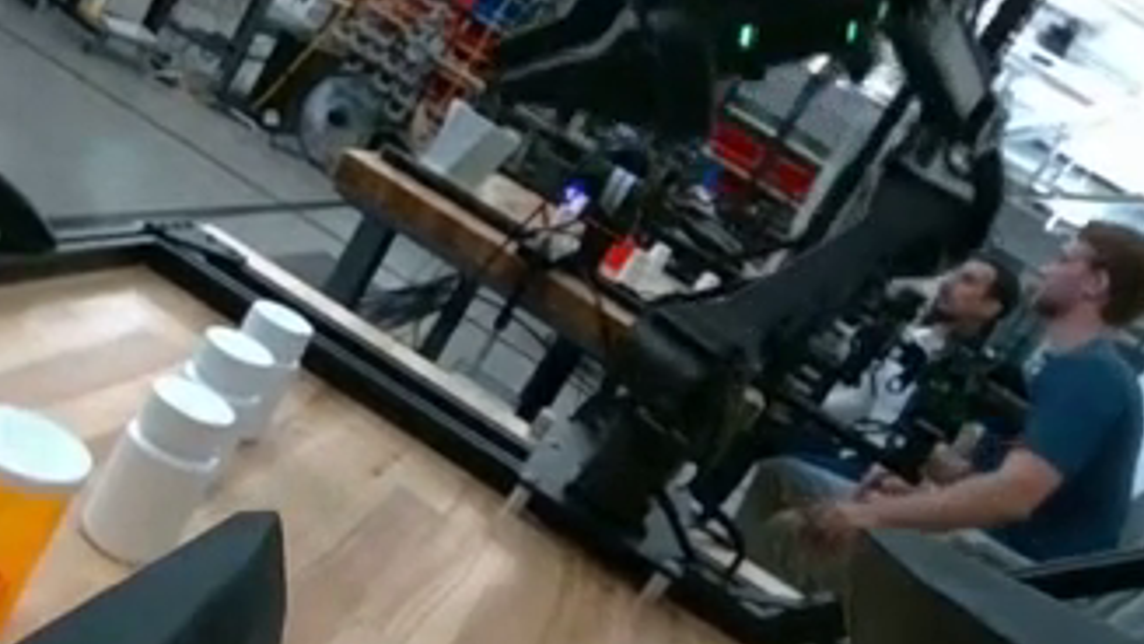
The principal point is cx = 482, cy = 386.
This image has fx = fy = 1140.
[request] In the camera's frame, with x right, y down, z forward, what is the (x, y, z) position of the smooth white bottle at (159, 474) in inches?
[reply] (-5.0, 1.4, 17.8)
